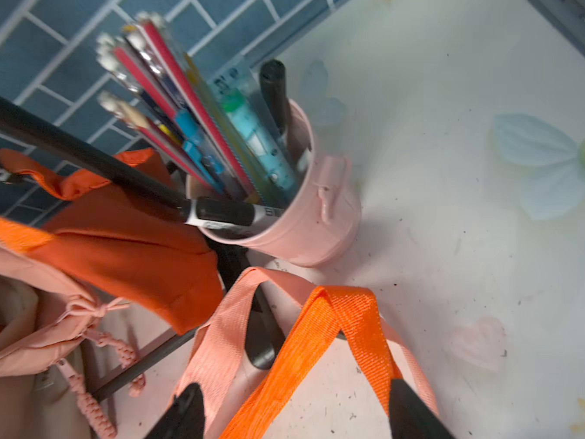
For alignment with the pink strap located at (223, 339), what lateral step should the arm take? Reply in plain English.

Just about 0.052 m left.

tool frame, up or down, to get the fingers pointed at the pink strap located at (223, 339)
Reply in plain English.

It's down.

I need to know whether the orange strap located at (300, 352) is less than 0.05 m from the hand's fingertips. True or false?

false

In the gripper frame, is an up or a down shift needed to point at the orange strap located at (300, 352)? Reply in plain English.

It's down.

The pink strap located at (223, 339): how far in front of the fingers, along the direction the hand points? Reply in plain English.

About 0.107 m along the axis.

